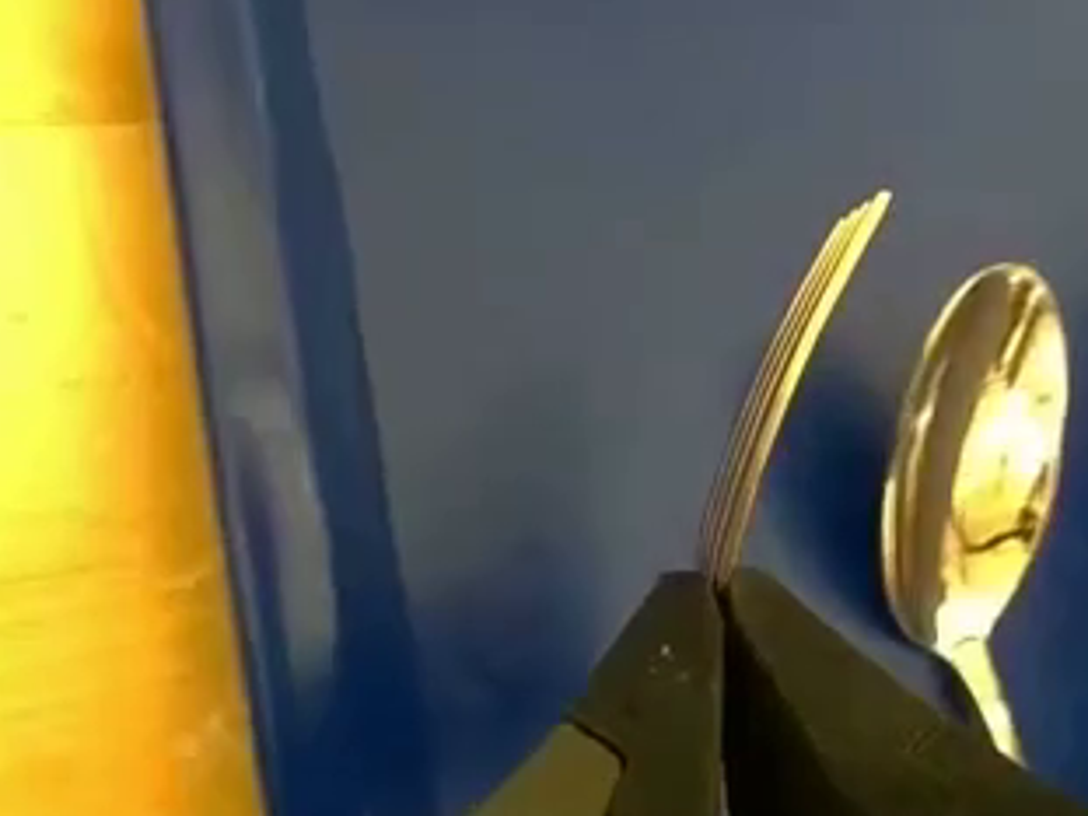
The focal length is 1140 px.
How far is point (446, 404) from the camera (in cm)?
13.6
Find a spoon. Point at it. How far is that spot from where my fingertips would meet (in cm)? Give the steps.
Where the fingertips would meet: at (702, 639), depth ≈ 11.0 cm
Spoon: at (988, 390), depth ≈ 14.7 cm
Forward = object depth - fingertip depth = 14.7 - 11.0 = 3.7 cm
Right of the fingertips ≈ 4.1 cm
Down from the fingertips ≈ -2.6 cm
Straight-line distance = √(forward² + right² + down²) = √(3.7² + 4.1² + (-2.6)²) = 6.1 cm
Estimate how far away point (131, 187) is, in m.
0.12
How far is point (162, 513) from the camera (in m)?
0.12
